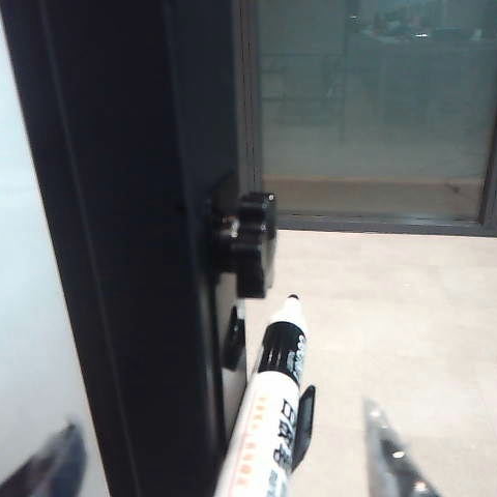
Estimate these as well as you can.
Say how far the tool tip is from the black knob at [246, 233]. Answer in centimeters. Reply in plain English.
That's about 4 cm.
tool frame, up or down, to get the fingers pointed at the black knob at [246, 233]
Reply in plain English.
Move the gripper up.
